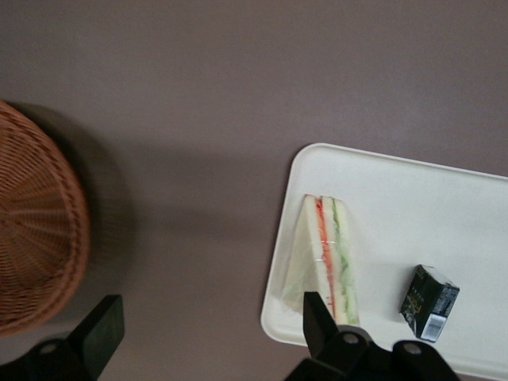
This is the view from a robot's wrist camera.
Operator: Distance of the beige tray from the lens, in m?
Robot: The picture puts the beige tray at a depth of 0.378 m.
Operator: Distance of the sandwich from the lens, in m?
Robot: The picture puts the sandwich at a depth of 0.301 m.
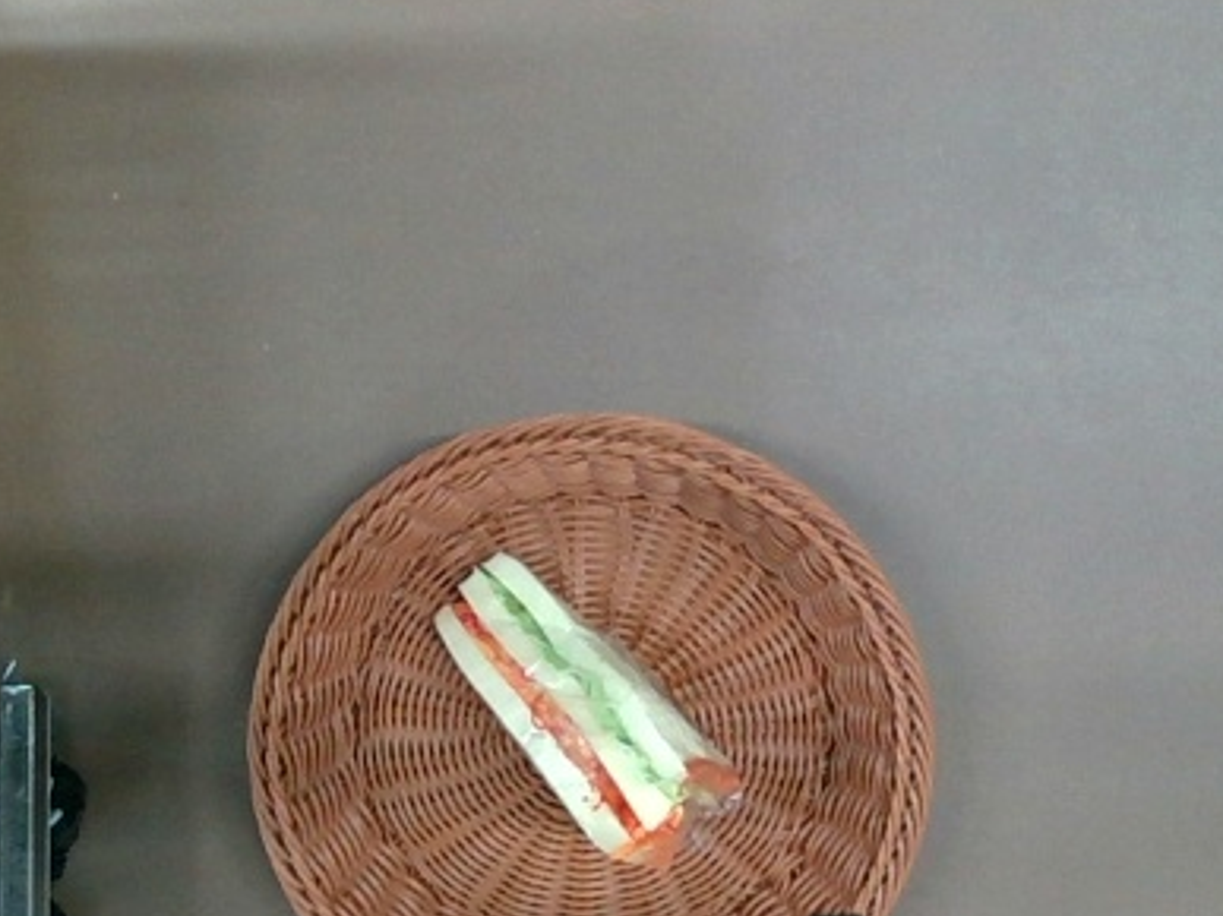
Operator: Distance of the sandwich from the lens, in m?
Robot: The picture puts the sandwich at a depth of 0.477 m.
